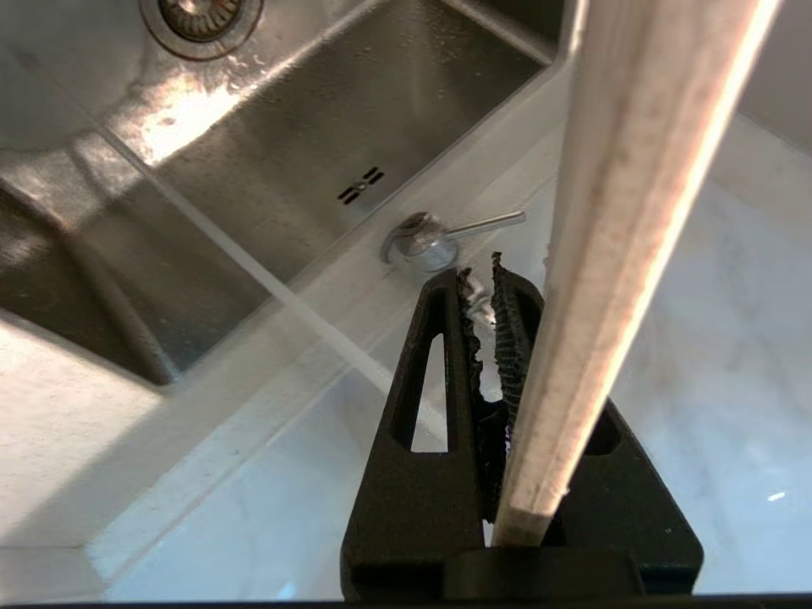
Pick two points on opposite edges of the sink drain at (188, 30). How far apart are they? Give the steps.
Physical size: about 9.8 cm
Edge pixels: (149, 30), (253, 30)
Size in the image = 253 - 149 = 104 px
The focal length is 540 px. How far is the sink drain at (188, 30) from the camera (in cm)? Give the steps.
Depth = focal length * physical size / size in the image = 540 * 9.8 / 104 = 50.9 cm
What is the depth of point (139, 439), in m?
0.455
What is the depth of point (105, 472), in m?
0.451
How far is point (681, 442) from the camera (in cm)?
54.6
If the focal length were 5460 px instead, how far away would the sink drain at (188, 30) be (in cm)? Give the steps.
Depth = focal length * physical size / size in the image = 5460 * 9.8 / 104 = 514.5 cm
